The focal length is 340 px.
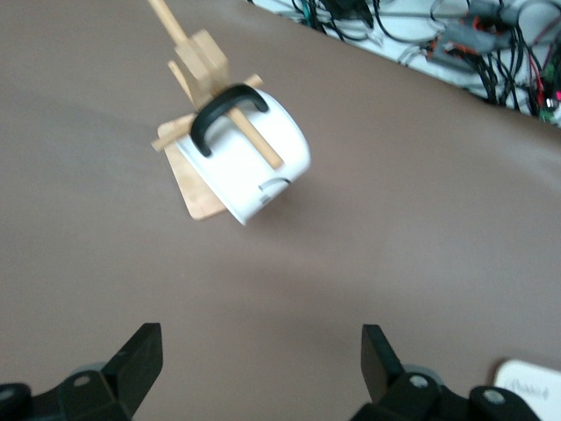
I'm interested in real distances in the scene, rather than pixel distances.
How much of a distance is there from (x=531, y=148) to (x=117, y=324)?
79.2 cm

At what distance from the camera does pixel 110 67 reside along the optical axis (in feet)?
1.777

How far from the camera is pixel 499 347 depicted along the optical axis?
0.611m

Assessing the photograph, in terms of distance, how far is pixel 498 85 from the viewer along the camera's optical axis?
2.024 ft

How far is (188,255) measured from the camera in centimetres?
54.6

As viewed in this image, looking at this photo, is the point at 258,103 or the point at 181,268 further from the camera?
the point at 181,268

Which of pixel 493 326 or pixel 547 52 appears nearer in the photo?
pixel 493 326

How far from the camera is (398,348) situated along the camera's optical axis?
58.6 centimetres

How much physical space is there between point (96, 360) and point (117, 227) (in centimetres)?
20.8

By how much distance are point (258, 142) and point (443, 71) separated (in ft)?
1.793

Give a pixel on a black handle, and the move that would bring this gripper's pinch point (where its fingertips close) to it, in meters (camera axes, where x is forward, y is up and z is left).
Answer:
(216,104), offset (0.075, 0.139, 0.037)

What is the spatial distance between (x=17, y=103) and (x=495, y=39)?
797 mm

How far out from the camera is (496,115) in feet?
2.054

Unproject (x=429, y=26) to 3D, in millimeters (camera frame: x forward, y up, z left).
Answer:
(623, 347, -271)

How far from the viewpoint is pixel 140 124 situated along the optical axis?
1.787 feet

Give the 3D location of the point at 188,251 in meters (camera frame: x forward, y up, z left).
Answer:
(0.546, -0.060, 0.153)

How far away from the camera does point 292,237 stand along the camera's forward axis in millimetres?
569

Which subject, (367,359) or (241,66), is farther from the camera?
(241,66)

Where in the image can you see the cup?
(255, 158)
